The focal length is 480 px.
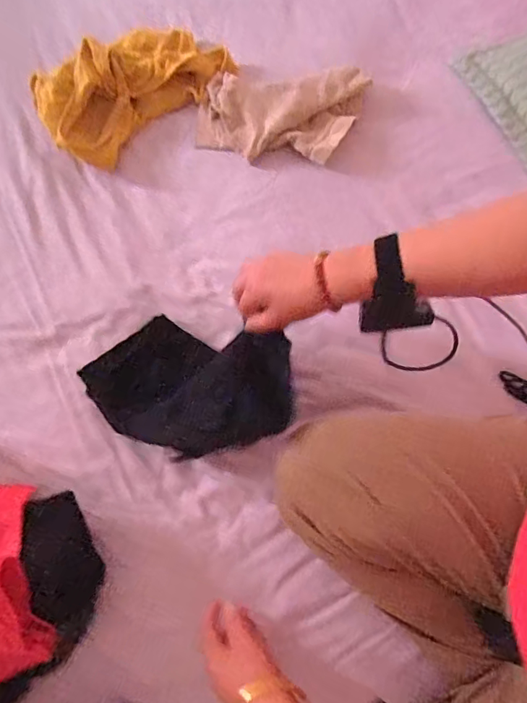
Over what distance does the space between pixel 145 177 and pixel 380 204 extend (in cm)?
33.6

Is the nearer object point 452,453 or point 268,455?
point 452,453

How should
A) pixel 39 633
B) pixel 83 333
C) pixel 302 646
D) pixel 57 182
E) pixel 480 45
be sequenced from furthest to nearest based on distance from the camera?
pixel 480 45 → pixel 57 182 → pixel 83 333 → pixel 302 646 → pixel 39 633

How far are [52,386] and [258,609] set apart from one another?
0.355 meters

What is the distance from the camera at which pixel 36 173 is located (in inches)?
26.74

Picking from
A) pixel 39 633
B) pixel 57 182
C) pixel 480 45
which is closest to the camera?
pixel 39 633

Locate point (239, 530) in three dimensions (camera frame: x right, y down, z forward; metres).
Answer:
(-0.027, 0.206, 0.558)

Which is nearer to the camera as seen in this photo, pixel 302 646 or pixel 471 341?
pixel 302 646

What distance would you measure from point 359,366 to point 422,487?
206 mm

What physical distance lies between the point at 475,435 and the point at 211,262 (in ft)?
1.282

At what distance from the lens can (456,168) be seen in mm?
698

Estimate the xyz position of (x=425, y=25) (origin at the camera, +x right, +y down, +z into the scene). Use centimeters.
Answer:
(25.8, -51.8, 76.8)

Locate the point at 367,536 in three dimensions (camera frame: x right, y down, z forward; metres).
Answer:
(0.094, 0.166, 0.436)

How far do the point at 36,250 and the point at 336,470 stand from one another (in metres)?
0.486

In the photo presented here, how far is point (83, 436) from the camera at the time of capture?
1.887 ft

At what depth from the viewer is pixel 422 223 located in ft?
2.248

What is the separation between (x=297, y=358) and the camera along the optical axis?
2.007ft

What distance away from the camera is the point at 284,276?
0.480 metres

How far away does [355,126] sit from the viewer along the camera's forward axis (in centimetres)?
68.9

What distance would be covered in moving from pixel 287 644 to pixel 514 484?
29.6 cm

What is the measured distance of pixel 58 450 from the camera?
1.874 ft

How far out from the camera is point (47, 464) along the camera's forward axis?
1.859 feet

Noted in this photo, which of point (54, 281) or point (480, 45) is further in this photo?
point (480, 45)
